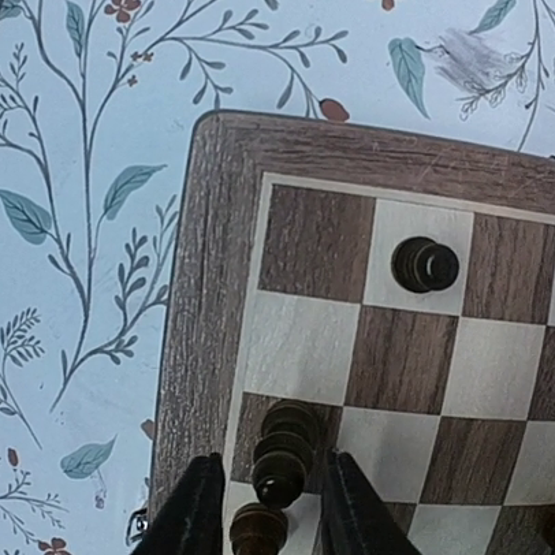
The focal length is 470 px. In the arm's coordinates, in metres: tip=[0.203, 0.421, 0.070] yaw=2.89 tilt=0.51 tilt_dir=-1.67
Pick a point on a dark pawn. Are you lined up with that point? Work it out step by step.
Dark pawn: pixel (285, 450)
Where the gripper would land: (271, 473)
Gap right in the image ≈ 0.003 m
Gap up in the image ≈ 0.003 m
Image right, in the arm's axes = (cos(yaw), sin(yaw)) = (cos(2.89), sin(2.89)) = (-0.969, 0.249)
Image up, in the arm's axes = (-sin(yaw), cos(yaw)) = (-0.249, -0.969)
Move = gap right × image right + gap up × image up = 0.003 × (-0.969, 0.249) + 0.003 × (-0.249, -0.969) = (-0.004, -0.002) m
Goal = tip + move = (0.203, 0.421) + (-0.004, -0.002) = (0.199, 0.419) m
Distance to move = √((-0.004)² + (-0.002)²) = 0.004 m
Lined up (within 0.02 m)? 0.004 < 0.02, so yes
